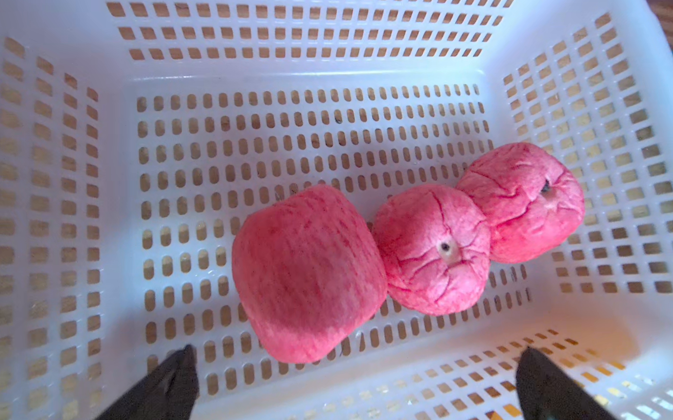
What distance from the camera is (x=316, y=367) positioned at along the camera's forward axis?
0.205m

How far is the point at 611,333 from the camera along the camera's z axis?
0.199 m

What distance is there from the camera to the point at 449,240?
0.166m

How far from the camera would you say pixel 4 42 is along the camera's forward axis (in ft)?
0.459

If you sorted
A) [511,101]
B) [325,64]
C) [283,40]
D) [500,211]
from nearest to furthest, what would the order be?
[500,211]
[283,40]
[325,64]
[511,101]

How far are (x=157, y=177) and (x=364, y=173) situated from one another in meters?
0.131

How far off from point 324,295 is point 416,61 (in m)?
0.187

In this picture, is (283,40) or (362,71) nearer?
(283,40)

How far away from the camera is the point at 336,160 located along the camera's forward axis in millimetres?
225

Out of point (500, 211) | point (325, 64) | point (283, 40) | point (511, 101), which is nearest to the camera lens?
point (500, 211)

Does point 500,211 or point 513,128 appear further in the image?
point 513,128

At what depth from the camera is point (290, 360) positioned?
156 mm

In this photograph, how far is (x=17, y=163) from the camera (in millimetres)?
141

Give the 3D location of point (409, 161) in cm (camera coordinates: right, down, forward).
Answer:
(5.5, -3.4, 23.6)

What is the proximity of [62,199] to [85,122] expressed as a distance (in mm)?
44

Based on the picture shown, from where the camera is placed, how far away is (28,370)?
0.136 m

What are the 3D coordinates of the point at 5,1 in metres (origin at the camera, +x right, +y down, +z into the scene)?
(-0.138, -0.082, 0.138)

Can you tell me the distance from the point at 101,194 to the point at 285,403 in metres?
0.150

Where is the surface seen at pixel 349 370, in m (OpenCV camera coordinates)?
(0.010, 0.092, 0.207)

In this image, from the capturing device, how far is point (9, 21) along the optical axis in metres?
0.141

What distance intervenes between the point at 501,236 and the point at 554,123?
0.332ft

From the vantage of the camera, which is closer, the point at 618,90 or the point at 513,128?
the point at 618,90

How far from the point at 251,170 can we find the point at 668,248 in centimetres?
25.2
